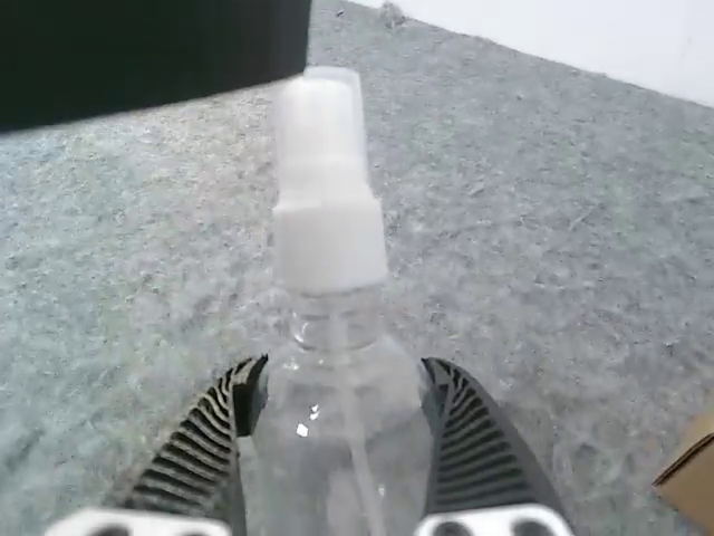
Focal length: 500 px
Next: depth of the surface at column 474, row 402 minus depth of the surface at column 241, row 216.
approximately -17.5 cm
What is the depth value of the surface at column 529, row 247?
approximately 25.6 cm
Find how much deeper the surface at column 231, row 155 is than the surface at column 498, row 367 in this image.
approximately 9.4 cm
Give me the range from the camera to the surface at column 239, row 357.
approximately 22.5 cm
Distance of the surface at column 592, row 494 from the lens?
approximately 18.4 cm
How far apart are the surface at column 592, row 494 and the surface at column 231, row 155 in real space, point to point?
approximately 25.9 cm
